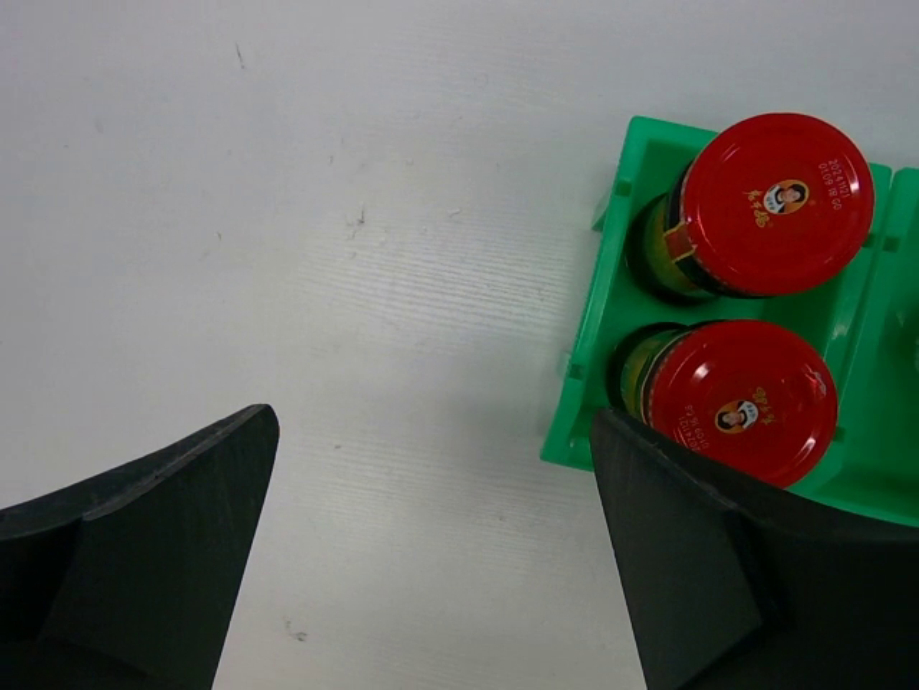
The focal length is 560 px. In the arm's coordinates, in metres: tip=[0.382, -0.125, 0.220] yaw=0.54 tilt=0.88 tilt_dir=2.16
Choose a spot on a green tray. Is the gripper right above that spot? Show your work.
Green tray: at (859, 315)
Where the gripper would land: (467, 379)
Error right in the picture ≈ 0.182 m
Error up in the picture ≈ 0.034 m
Picture right, in the arm's axes = (cos(yaw), sin(yaw)) = (cos(0.54), sin(0.54)) = (0.858, 0.514)
Picture up, in the arm's axes = (-sin(yaw), cos(yaw)) = (-0.514, 0.858)
Move = error right * picture right + error up * picture up = 0.182 * (0.858, 0.514) + 0.034 * (-0.514, 0.858) = (0.139, 0.123) m
New position = tip + move = (0.382, -0.125) + (0.139, 0.123) = (0.521, -0.002) m
Distance to move = sqrt(0.139^2 + 0.123^2) = 0.186 m
Lined up (within 0.02 m)? 0.186 >= 0.02, so no
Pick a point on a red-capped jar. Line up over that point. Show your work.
Red-capped jar: at (770, 209)
Where the gripper would land: (467, 379)
Error right in the picture ≈ 0.116 m
Error up in the picture ≈ 0.069 m
Picture right, in the arm's axes = (cos(yaw), sin(yaw)) = (cos(0.54), sin(0.54)) = (0.858, 0.514)
Picture up, in the arm's axes = (-sin(yaw), cos(yaw)) = (-0.514, 0.858)
Move = error right * picture right + error up * picture up = 0.116 * (0.858, 0.514) + 0.069 * (-0.514, 0.858) = (0.064, 0.119) m
New position = tip + move = (0.382, -0.125) + (0.064, 0.119) = (0.446, -0.006) m
Distance to move = sqrt(0.064^2 + 0.119^2) = 0.135 m
Lined up before the move (within 0.02 m)? 0.135 >= 0.02, so no
